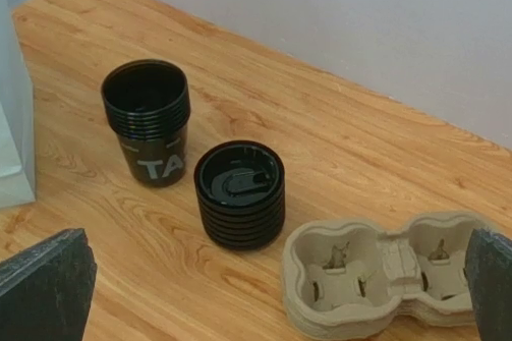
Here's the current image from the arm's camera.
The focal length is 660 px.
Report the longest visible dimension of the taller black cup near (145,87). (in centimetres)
14.0 centimetres, roughly.

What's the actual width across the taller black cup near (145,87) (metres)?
0.079 metres, roughly.

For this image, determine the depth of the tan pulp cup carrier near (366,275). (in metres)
0.625 metres.

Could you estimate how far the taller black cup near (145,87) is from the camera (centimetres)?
Its depth is about 71.8 centimetres.

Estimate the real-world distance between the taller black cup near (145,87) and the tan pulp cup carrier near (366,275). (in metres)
About 0.314 metres, straight-line.

